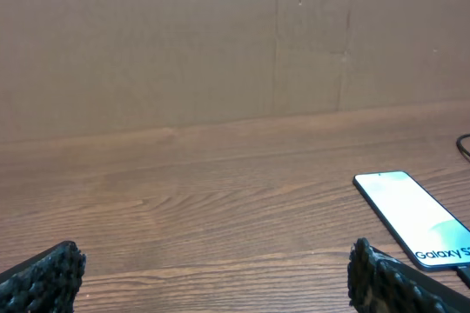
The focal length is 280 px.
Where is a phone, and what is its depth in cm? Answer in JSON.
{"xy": [441, 246], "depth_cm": 28.5}
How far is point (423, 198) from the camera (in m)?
0.35
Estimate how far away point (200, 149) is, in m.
0.52
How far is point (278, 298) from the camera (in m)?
0.26
